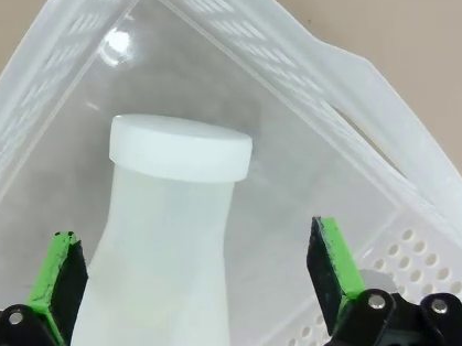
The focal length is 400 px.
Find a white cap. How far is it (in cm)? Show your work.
Position in the image: (158, 146)
Edges: (110, 139), (249, 159)
Span in pixels = √((249 − 110)² + (159 − 139)²) = 140 px
Real span ≈ 4.7 cm
Distance from the camera = focal length × real span ÷ span in pixels = 400 × 4.7 ÷ 140 = 13.4 cm
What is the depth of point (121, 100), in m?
0.169
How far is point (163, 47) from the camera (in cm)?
16.2
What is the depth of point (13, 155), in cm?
16.9
